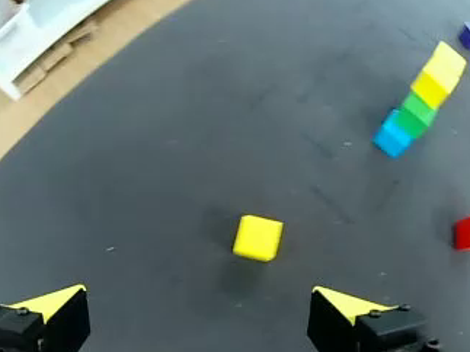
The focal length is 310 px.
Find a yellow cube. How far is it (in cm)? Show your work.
Location: (259, 234)
Endpoints: (238, 233), (279, 243)
Span in the image = √((279 - 238)² + (243 - 233)²) = 42 px
Physical span ≈ 3.4 cm
Depth = focal length · physical span / span in the image = 310 · 3.4 / 42 = 25.1 cm
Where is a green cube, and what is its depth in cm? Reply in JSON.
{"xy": [413, 118], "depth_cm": 21.9}
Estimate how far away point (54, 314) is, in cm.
8.2
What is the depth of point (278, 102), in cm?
30.4
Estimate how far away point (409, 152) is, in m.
0.26
